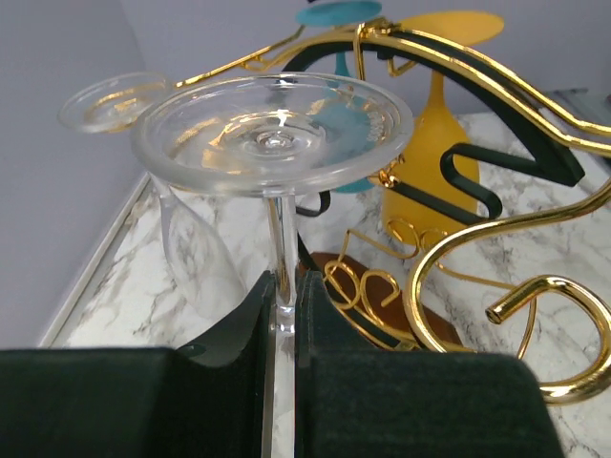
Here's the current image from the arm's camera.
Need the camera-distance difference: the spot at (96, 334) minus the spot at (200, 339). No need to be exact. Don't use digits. thirteen inches
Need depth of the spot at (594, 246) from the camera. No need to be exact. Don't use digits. eighteen inches
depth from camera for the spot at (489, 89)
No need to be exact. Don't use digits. six inches
